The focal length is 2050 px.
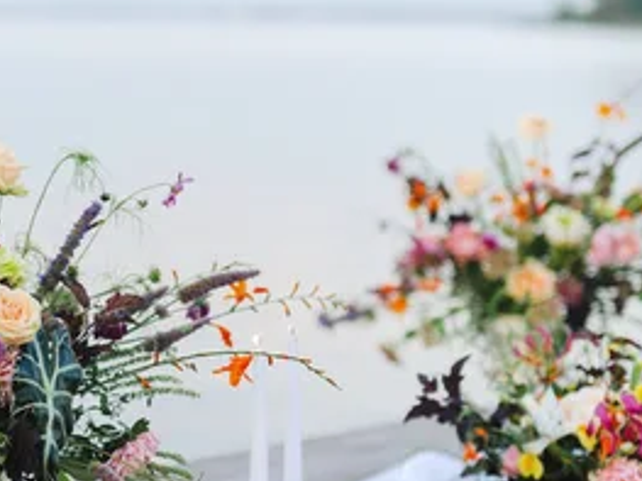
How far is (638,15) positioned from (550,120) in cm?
438

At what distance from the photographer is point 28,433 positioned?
2.47 m

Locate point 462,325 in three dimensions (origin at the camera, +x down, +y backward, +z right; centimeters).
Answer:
(19, -460, 31)

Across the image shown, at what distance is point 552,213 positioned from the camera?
14.9 ft

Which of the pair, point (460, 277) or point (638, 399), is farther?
point (460, 277)

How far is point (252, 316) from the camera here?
9.05 ft

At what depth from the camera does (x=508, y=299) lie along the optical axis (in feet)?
14.8

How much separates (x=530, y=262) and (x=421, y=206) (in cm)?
27

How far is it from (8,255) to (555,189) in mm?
2240

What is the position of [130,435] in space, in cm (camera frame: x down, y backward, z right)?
(25, -258, -24)

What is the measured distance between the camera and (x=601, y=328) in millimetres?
4670

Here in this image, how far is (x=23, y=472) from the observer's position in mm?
2504

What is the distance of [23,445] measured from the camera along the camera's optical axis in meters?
2.47

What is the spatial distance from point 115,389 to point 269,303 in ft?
0.77

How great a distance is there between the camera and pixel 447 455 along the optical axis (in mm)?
4012

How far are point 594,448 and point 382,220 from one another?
1411 mm

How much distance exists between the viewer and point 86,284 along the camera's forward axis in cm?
272

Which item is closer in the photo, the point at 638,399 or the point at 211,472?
the point at 638,399

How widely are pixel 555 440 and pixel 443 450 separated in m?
0.86

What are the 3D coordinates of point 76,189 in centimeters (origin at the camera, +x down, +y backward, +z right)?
(-7, -264, -31)
